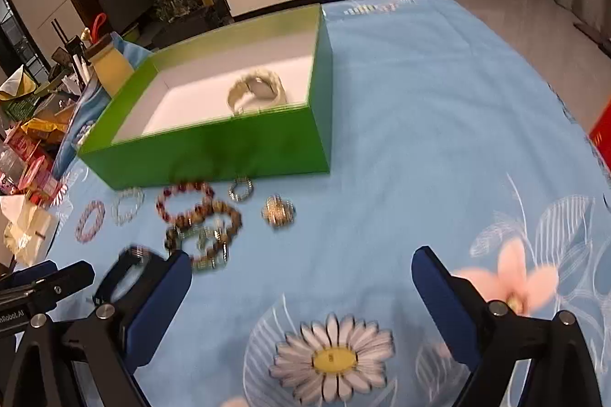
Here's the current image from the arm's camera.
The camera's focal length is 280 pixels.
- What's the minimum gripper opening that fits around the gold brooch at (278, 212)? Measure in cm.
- 2.4cm
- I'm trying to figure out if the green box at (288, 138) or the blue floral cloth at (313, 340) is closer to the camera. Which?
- the blue floral cloth
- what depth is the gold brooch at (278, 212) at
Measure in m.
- 0.207m
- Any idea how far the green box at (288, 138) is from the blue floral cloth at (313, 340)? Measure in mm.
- 139mm
